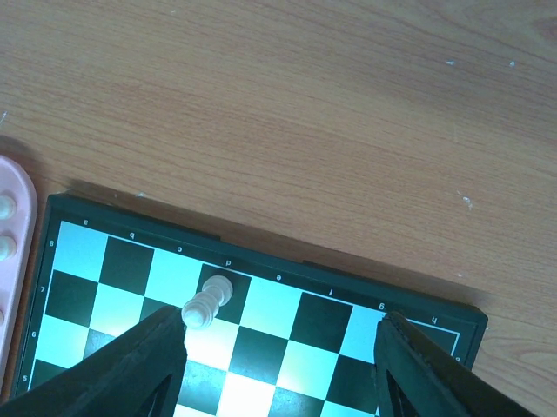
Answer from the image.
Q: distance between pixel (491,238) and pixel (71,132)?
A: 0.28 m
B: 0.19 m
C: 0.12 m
A
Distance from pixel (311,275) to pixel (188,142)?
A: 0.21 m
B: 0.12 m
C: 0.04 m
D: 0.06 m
B
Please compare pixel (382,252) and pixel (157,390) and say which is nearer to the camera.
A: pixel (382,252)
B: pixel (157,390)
B
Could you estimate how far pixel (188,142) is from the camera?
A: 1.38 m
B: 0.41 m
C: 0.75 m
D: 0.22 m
D
